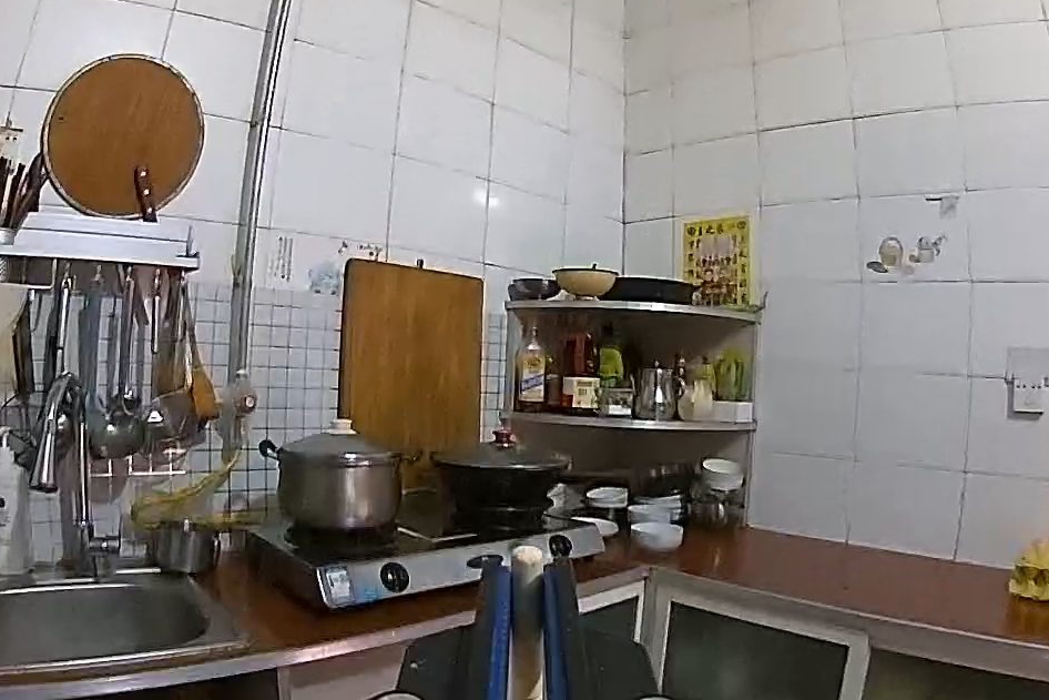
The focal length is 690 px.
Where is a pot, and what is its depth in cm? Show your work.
Location: (336, 479)
Edge pixels: (279, 475), (400, 475)
Apparent size = 400 − 279 = 121 px
Physical size ≈ 23.3 cm
Distance from the camera = focal length × physical size / apparent size = 690 × 23.3 / 121 = 132.9 cm
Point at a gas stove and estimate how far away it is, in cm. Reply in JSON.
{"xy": [331, 569], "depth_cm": 108.9}
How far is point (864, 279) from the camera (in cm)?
173.8
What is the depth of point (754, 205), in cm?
198.3
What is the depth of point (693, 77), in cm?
212.1
